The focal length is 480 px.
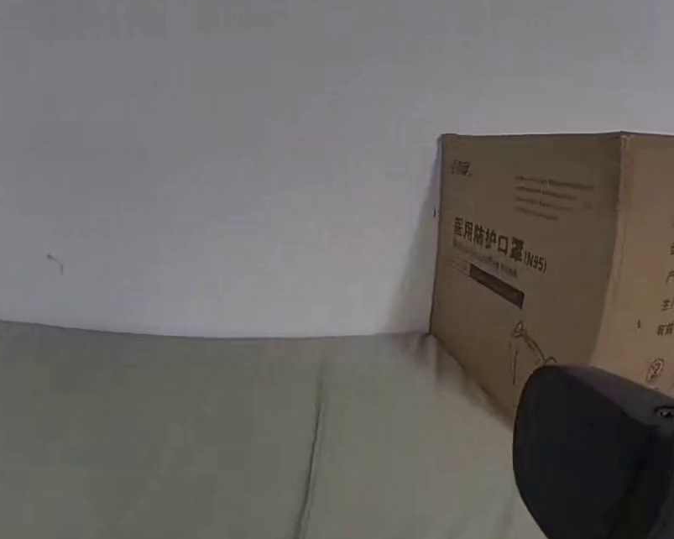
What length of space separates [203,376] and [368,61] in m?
0.78

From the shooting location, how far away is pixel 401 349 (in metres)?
1.13

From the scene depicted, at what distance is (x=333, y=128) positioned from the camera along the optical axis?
3.489 feet

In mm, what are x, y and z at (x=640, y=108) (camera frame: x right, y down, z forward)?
(918, -402, 1196)

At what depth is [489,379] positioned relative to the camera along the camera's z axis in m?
0.93

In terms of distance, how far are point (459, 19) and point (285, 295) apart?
0.80 metres

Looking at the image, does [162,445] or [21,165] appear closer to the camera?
[162,445]

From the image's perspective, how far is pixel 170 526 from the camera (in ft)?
1.71

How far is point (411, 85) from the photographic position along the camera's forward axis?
3.521 feet

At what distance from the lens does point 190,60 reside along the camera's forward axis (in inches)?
37.47

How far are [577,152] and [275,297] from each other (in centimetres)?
73.6

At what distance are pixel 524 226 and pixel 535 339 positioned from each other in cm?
19.6

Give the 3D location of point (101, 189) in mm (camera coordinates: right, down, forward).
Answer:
(-535, -168, 986)

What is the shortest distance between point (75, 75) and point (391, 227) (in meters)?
0.84

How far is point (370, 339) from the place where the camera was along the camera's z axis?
117.5cm

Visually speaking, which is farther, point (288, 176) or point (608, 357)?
point (288, 176)

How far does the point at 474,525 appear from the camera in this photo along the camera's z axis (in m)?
0.57

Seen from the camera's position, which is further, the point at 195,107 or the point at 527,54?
the point at 527,54

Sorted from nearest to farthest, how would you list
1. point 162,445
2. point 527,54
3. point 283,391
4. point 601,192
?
point 601,192 → point 162,445 → point 283,391 → point 527,54

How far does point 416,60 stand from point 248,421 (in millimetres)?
864

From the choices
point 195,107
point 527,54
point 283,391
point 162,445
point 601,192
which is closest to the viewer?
point 601,192

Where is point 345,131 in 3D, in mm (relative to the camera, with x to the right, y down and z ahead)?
(24, -315, 1071)

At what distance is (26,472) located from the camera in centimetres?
54.2
